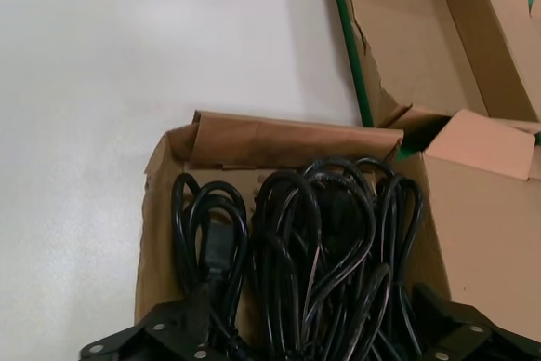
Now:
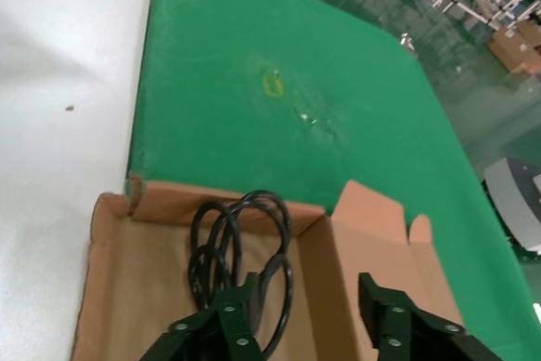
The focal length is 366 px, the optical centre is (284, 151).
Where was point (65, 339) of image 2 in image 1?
[323, 22]
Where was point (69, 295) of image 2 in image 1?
[317, 3]
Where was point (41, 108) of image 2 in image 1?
out of view
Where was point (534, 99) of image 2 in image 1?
out of view
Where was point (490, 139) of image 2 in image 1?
out of view
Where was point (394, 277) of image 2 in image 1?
[520, 30]
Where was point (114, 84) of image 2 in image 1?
out of view
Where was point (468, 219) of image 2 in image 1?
out of view
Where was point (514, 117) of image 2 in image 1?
out of view
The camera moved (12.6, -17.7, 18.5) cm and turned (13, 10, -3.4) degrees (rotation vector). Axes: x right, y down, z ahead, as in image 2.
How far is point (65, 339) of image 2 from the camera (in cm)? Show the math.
Same point in image 1: (323, 22)
Lens distortion: small
Without the rotation = (323, 22) rotated by (-13, -10, 3.4) degrees = (263, 111)
Disparity in y = 111 − 339 = -228 px
Pixels from centre = 111 − 151 = -40 px
Depth = (focal length × move down − pixels from centre × move ahead) / disparity = (366 × (-17.7) − (-40) × 18.5) / (-228) = (-6478.2 − (-740)) / (-228) = -5738.2 / (-228) = 25.2 cm
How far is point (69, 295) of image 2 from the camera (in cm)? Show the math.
Same point in image 1: (317, 3)
Lens distortion: small
Without the rotation = (317, 3) rotated by (-13, -10, 3.4) degrees = (258, 93)
Disparity in y = 93 − 295 = -202 px
Pixels from centre = 93 − 151 = -58 px
Depth = (focal length × move down − pixels from centre × move ahead) / disparity = (366 × (-17.7) − (-58) × 18.5) / (-202) = (-6478.2 − (-1073)) / (-202) = -5405.2 / (-202) = 26.8 cm
